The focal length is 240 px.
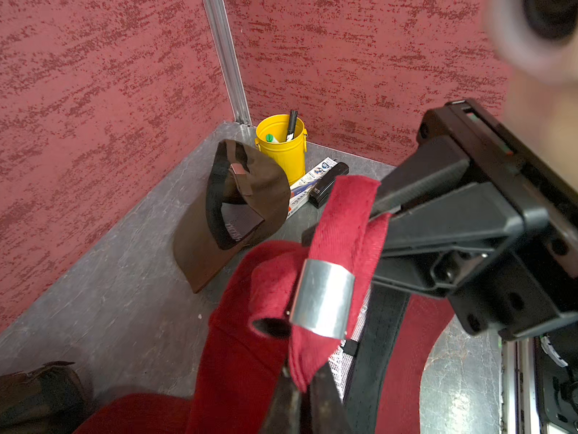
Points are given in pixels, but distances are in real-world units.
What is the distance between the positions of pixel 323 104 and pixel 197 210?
1.267 feet

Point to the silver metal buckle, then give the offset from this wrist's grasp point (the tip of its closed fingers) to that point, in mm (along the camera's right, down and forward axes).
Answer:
(322, 302), offset (4, -25, -19)

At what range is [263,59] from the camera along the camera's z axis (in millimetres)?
608

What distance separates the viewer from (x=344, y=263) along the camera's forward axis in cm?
8.4

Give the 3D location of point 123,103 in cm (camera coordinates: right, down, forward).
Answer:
(-30.5, -19.7, 47.4)

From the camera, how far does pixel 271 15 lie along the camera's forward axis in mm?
525

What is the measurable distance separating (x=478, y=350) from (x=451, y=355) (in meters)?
0.040

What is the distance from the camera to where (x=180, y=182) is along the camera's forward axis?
589mm

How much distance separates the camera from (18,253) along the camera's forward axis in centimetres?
41.5

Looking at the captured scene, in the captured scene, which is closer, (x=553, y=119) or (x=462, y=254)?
(x=553, y=119)

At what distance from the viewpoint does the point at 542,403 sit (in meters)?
0.281

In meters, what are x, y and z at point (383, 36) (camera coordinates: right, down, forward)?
(0.180, -0.317, 0.445)

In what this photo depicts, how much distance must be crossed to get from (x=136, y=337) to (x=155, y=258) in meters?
0.132

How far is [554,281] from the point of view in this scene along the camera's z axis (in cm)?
8.5

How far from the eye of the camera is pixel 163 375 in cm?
36.0

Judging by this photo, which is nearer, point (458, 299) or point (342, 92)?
point (458, 299)

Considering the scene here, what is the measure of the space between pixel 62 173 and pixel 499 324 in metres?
0.580

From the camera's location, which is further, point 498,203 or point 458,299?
point 458,299
